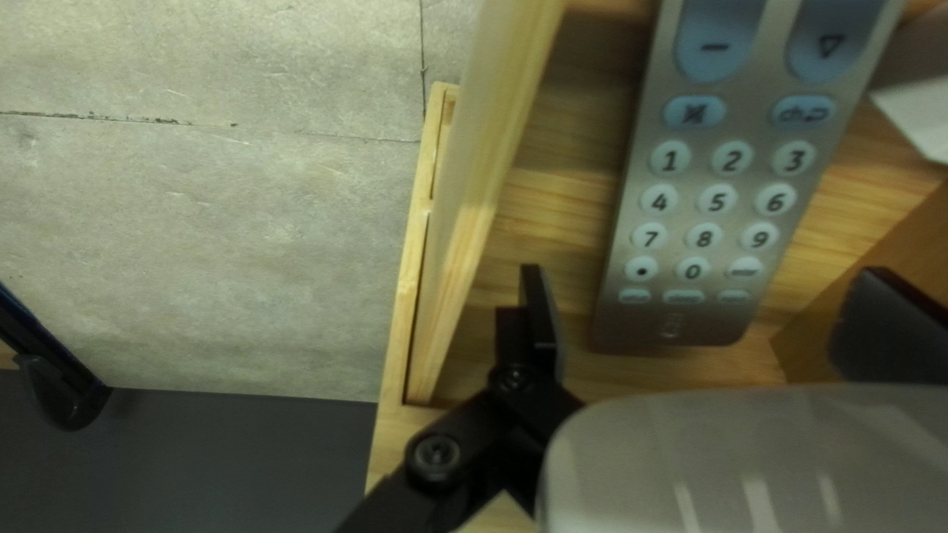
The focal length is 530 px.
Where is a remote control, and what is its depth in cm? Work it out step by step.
Pixel: (705, 217)
Opposite edges: (629, 148), (814, 189)
Span in pixels = √((814 − 629)² + (189 − 148)²) = 189 px
True span ≈ 4.9 cm
Depth = focal length × true span / span in pixels = 530 × 4.9 / 189 = 13.7 cm
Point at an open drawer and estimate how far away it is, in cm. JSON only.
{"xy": [552, 217], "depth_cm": 17.3}
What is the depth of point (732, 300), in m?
0.16
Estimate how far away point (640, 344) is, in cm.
18.1
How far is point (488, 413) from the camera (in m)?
0.11
